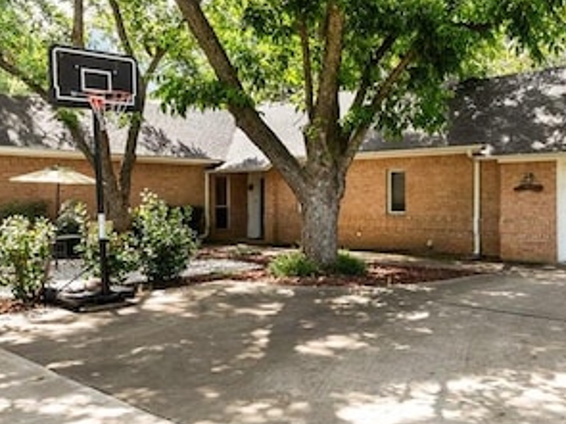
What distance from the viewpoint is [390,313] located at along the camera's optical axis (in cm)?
819

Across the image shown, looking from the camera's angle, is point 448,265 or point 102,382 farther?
point 448,265

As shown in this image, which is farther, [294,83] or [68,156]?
[68,156]

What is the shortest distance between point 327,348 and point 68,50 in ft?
21.0

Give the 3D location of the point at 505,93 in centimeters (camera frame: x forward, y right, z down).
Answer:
(1555, 574, -306)

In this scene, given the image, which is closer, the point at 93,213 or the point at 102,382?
the point at 102,382

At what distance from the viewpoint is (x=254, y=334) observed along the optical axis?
726 centimetres

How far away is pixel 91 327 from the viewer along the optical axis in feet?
26.6

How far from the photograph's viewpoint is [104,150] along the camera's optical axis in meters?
15.5

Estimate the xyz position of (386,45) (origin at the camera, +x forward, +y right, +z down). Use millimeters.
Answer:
(10729, 1811, -2878)

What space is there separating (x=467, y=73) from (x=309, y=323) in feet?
35.9

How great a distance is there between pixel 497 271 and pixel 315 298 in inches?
181

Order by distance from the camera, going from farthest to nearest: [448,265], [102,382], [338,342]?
[448,265] > [338,342] > [102,382]

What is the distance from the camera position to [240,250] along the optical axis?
58.9 feet

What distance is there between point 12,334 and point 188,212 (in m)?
4.98

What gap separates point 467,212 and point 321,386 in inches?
413

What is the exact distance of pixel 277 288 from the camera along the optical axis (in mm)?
10486

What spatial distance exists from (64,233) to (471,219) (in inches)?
401

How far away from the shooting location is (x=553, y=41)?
32.6 feet

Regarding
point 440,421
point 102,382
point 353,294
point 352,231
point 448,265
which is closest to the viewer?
point 440,421

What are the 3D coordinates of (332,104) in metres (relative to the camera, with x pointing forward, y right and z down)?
(11.50, 0.95, -1.96)

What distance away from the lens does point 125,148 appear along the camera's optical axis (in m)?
17.9

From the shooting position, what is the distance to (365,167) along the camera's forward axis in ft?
56.1
